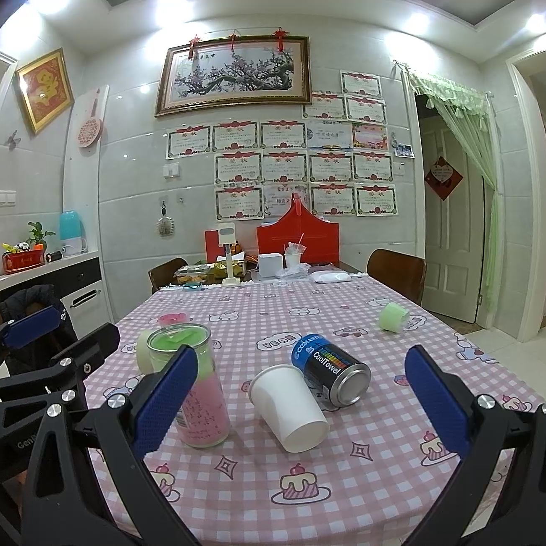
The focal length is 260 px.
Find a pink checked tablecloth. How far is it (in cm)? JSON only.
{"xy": [386, 475], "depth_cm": 19.1}
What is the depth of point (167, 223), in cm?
137.5
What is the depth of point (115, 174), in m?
1.25
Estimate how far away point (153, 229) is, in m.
1.37
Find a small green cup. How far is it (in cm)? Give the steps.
Position in the image: (393, 318)
Edge pixels: (390, 331), (398, 303)
Size in pixels = √((398 − 390)² + (331 − 303)²) = 29 px
True size ≈ 6.0 cm
Distance from the camera = focal length × true size ÷ size in pixels = 260 × 6.0 ÷ 29 = 53.8 cm
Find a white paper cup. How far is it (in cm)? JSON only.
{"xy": [289, 410], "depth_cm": 23.9}
